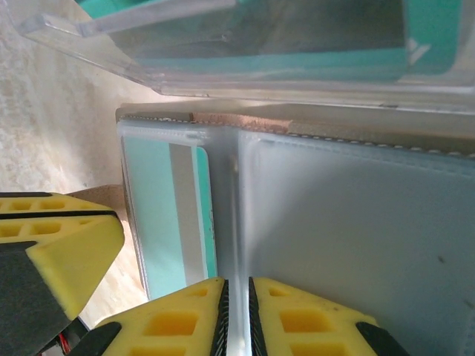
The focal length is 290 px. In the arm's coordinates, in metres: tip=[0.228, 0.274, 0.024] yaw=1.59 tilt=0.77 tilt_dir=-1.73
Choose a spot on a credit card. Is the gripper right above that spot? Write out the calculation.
Credit card: pixel (159, 215)
Spot straight below the gripper: (249, 284)
Offset right in the image ≈ -0.044 m
Offset up in the image ≈ 0.013 m
Image right, in the arm's axes = (cos(yaw), sin(yaw)) = (cos(1.59), sin(1.59)) = (-0.019, 1.000)
Image up, in the arm's axes = (-sin(yaw), cos(yaw)) = (-1.000, -0.019)
Move = offset right × image right + offset up × image up = -0.044 × (-0.019, 1.000) + 0.013 × (-1.000, -0.019) = (-0.012, -0.044) m
Goal = tip + move = (0.228, 0.274) + (-0.012, -0.044) = (0.216, 0.230) m
Length of the move = √((-0.012)² + (-0.044)²) = 0.046 m
Lined up (within 0.02 m)? 0.046 ≥ 0.02, so no
